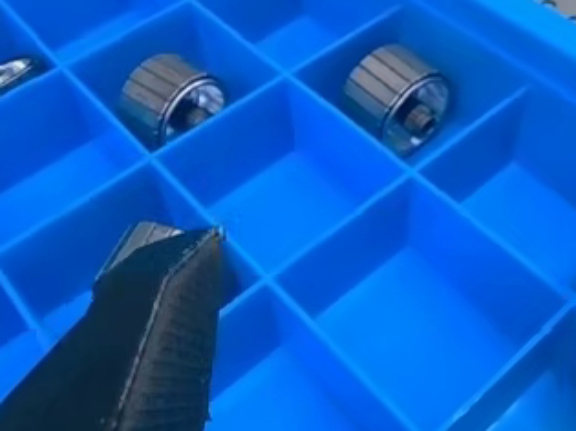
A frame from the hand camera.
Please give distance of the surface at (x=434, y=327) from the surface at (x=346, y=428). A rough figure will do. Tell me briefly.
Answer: approx 4 cm
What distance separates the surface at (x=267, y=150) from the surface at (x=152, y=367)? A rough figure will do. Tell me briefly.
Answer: Around 17 cm, point to point.
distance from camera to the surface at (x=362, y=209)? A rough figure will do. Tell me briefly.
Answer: 20 cm from the camera.
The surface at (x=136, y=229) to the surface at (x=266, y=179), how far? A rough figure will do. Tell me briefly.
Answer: Close to 6 cm.
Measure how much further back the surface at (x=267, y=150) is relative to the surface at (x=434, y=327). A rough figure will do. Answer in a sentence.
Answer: Depth difference is 4 cm.
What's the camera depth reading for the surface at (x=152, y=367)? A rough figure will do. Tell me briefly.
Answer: 7 cm.
